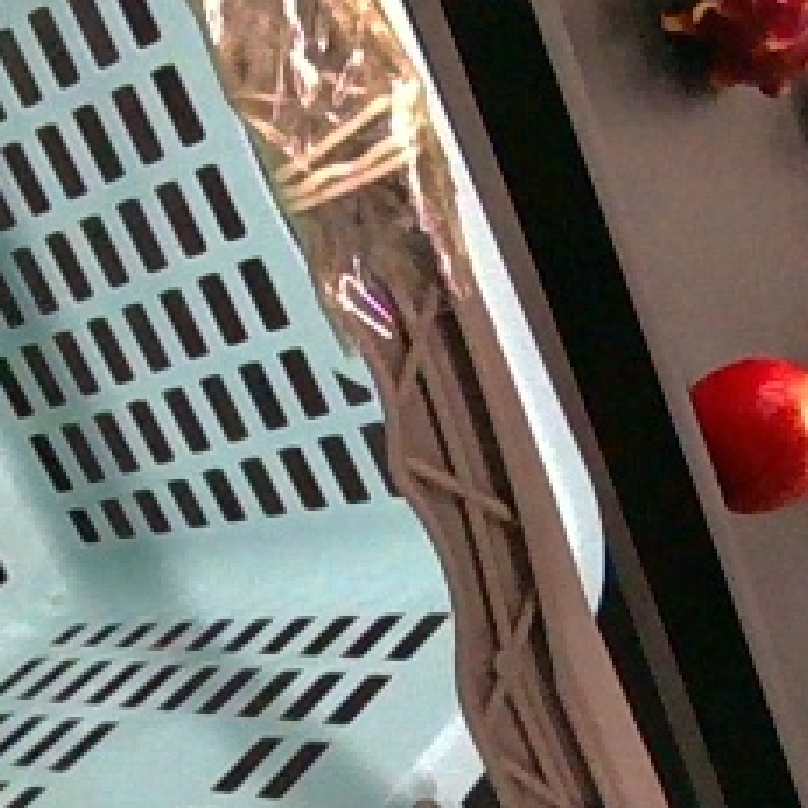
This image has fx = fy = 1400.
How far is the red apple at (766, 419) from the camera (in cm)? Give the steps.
True span ≈ 9.2 cm
Opposite edges: (746, 358), (793, 497)
Span in pixels = √((793 − 746)² + (497 − 358)²) = 147 px
Distance = focal length × true span / span in pixels = 1400 × 9.2 / 147 = 87.6 cm
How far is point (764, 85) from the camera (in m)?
0.99
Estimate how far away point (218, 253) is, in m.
0.40
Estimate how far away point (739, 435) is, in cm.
86.5
